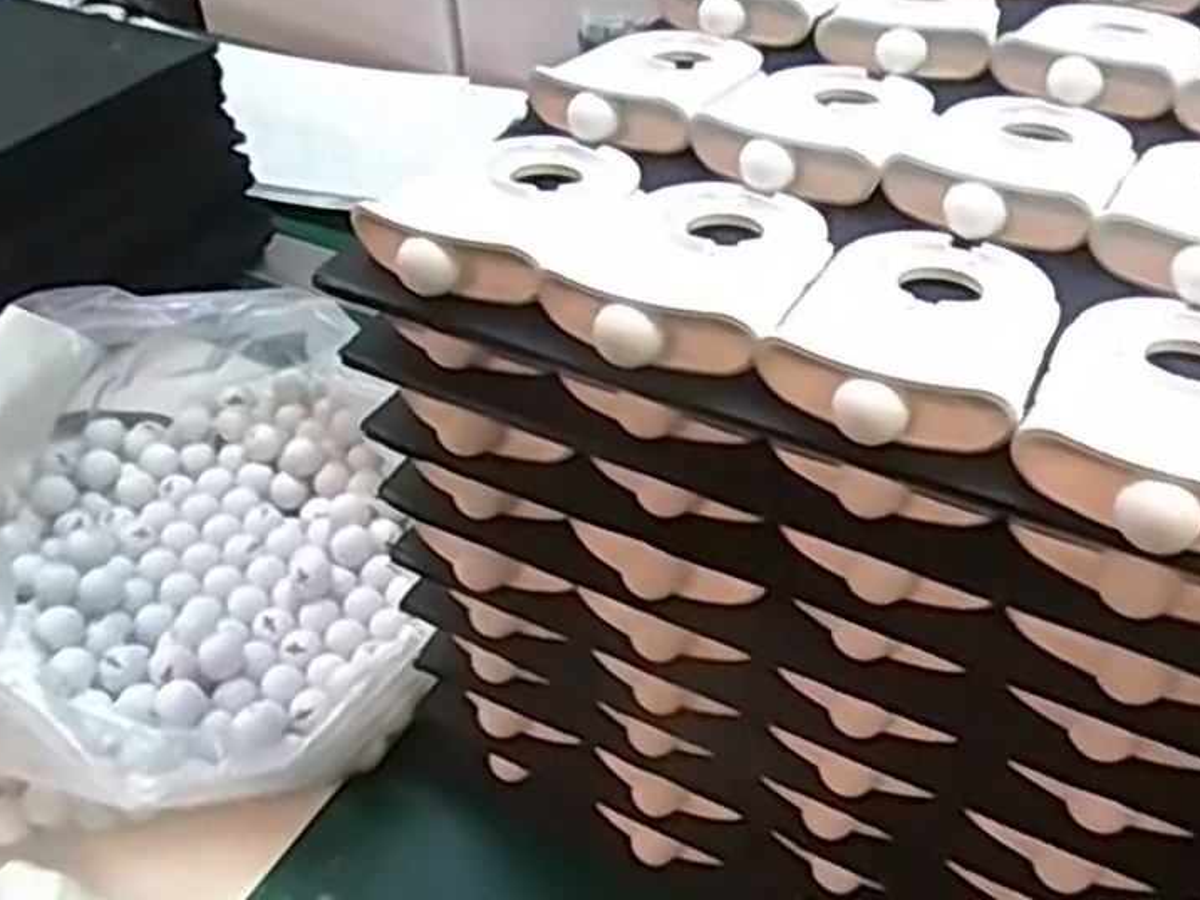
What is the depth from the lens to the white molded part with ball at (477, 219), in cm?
33.8
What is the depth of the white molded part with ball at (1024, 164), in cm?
35.6
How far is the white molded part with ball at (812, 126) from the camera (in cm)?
37.5
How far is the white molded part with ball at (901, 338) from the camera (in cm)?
29.3
